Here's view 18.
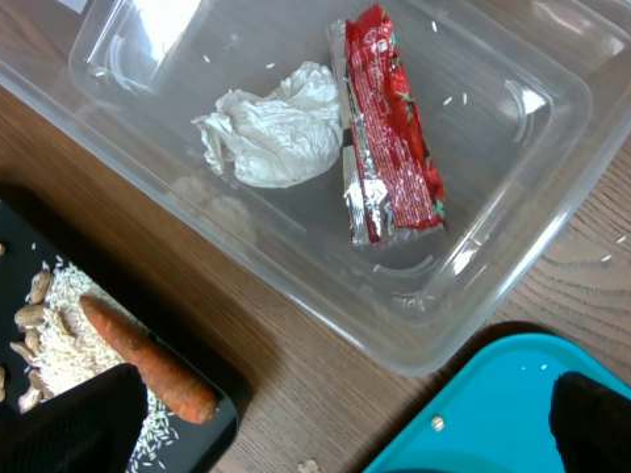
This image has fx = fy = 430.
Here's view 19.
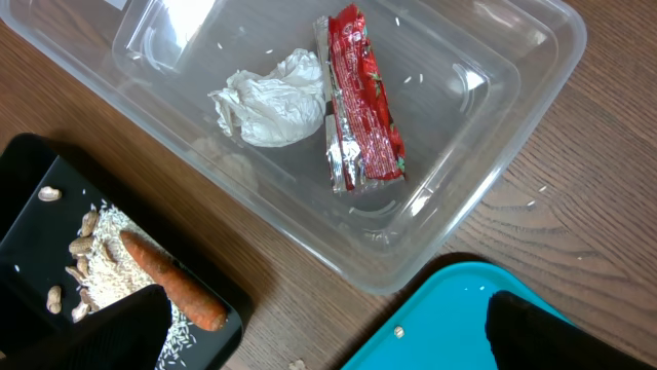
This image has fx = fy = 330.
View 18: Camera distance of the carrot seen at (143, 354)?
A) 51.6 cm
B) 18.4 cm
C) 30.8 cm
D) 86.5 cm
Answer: C
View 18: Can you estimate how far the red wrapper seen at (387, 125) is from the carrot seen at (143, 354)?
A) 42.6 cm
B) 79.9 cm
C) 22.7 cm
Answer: C
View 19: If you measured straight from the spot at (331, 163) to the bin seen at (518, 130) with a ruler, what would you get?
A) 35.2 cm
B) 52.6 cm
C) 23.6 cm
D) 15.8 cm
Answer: D
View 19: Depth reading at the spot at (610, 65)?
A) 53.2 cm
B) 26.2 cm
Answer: B
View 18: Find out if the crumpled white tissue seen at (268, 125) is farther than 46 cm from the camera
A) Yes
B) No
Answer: B
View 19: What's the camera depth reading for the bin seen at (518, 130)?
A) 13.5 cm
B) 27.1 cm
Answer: B
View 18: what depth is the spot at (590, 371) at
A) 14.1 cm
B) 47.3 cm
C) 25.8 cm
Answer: C
